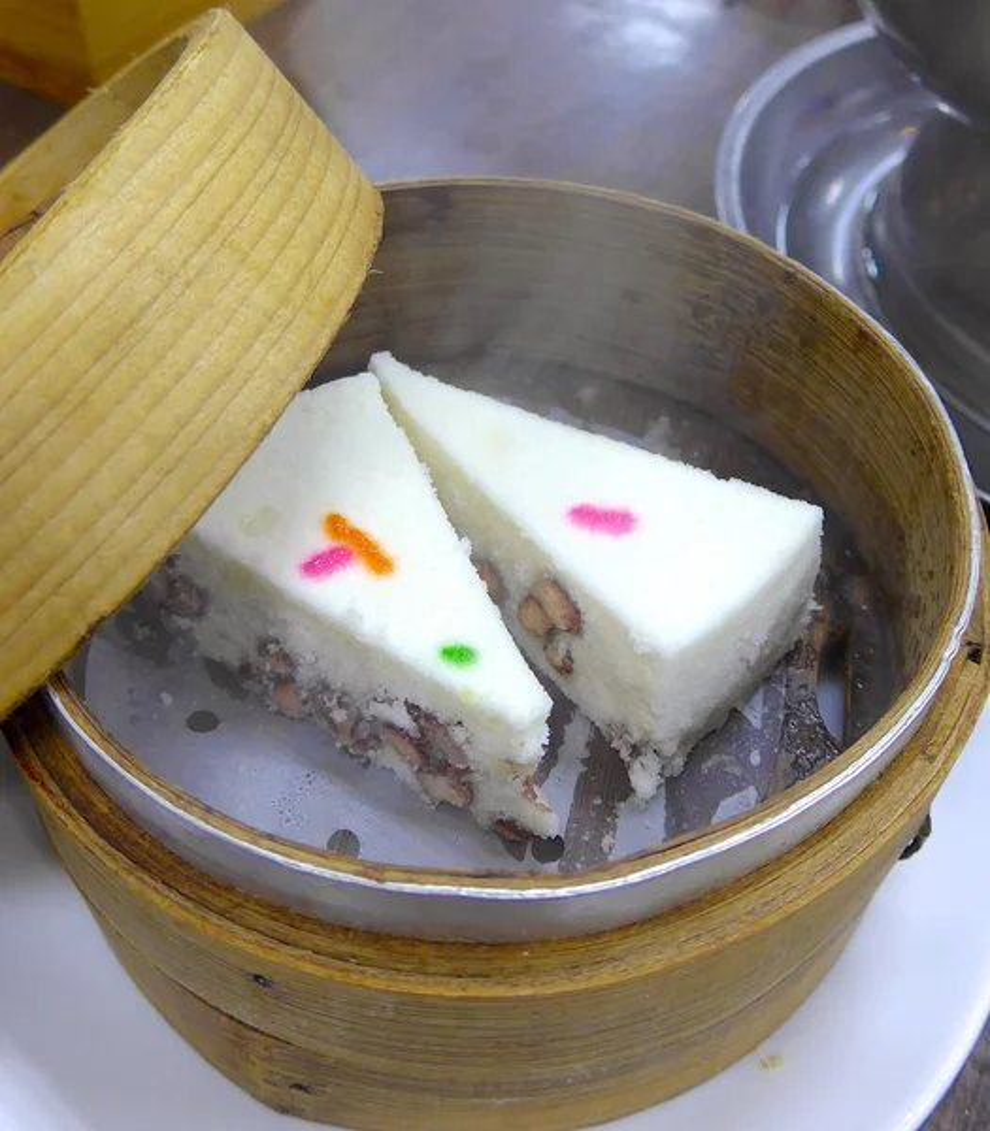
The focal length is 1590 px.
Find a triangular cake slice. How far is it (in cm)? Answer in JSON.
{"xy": [364, 607], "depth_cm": 27.0}
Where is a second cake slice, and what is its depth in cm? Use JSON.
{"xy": [617, 566], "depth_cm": 27.8}
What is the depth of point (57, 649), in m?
0.224
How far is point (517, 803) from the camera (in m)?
0.270
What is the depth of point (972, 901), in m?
0.268
